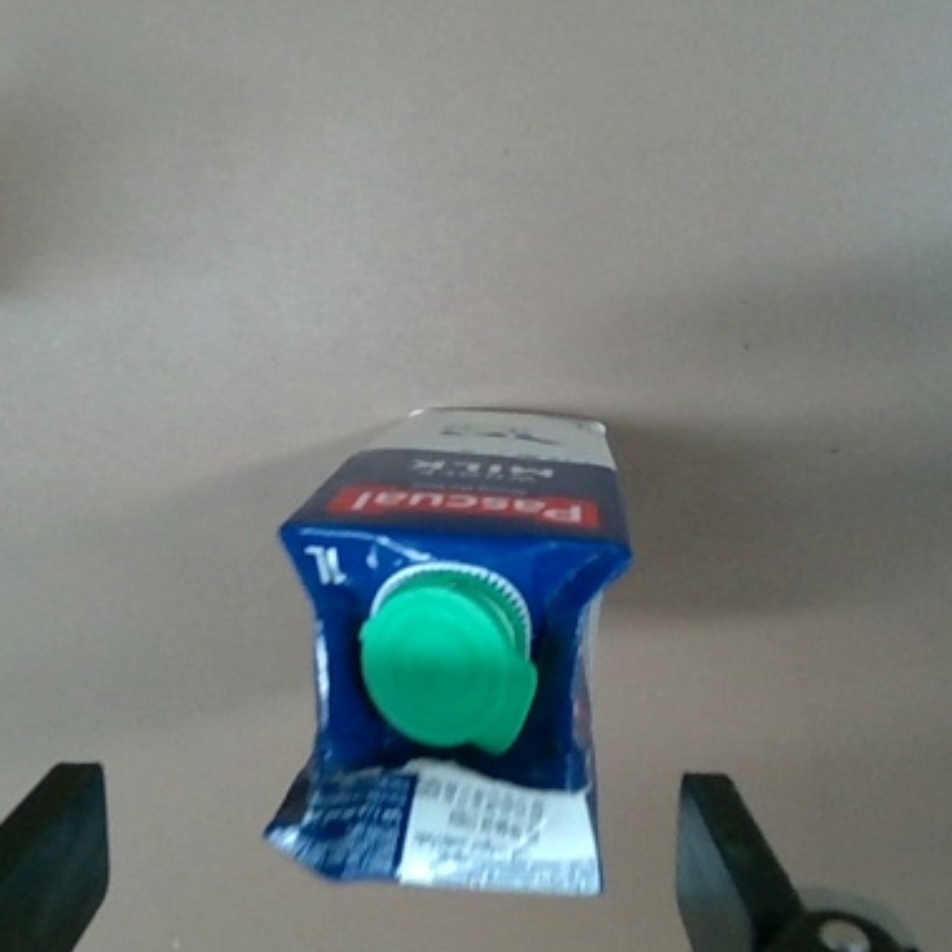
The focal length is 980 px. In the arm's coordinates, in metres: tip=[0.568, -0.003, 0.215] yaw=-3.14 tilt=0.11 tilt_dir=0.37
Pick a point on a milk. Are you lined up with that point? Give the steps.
Milk: pixel (453, 649)
Spot straight below the gripper: (416, 758)
Error right in the picture ≈ 0.008 m
Error up in the picture ≈ 0.023 m
Picture right, in the arm's axes = (cos(yaw), sin(yaw)) = (cos(-3.14), sin(-3.14)) = (-1.000, -0.002)
Picture up, in the arm's axes = (-sin(yaw), cos(yaw)) = (0.002, -1.000)
Move = error right × picture right + error up × picture up = 0.008 × (-1.000, -0.002) + 0.023 × (0.002, -1.000) = (-0.008, -0.023) m
Goal = tip + move = (0.568, -0.003) + (-0.008, -0.023) = (0.560, -0.026) m
Distance to move = √((-0.008)² + (-0.023)²) = 0.024 m
Lined up (within 0.02 m)? 0.024 ≥ 0.02, so no
